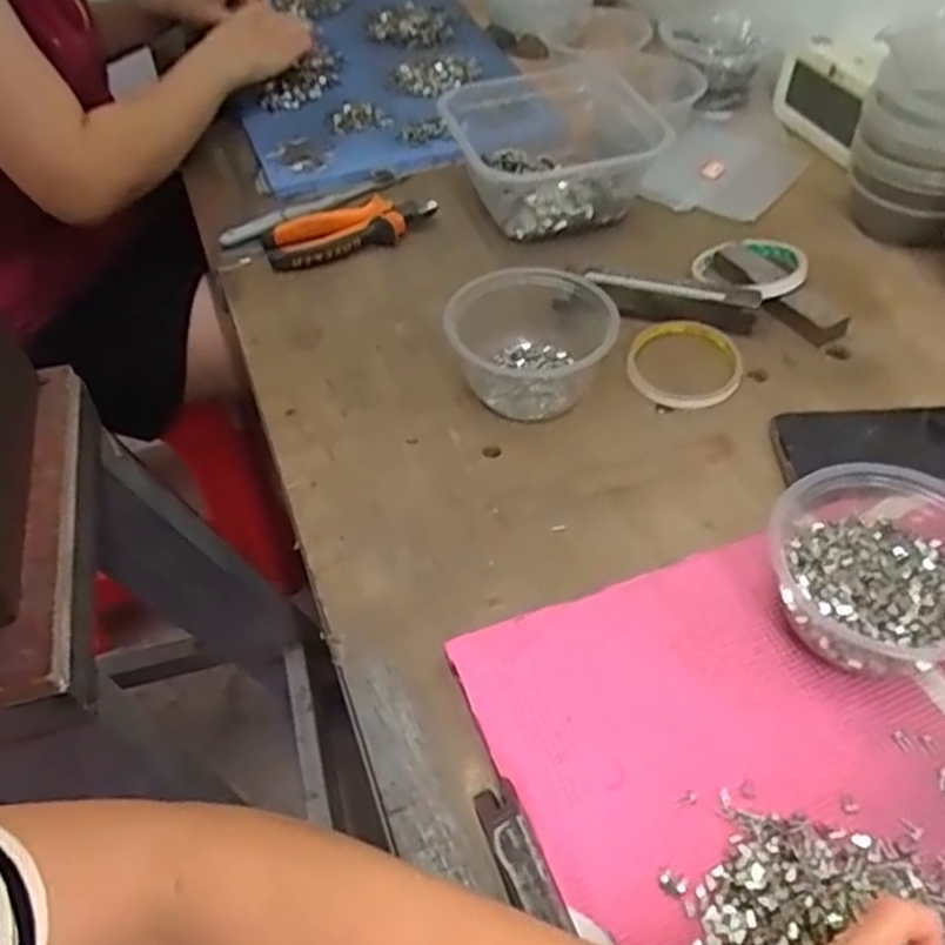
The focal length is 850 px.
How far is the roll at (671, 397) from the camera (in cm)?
62.1
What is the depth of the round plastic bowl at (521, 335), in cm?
60.3
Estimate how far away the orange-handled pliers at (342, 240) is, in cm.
72.7
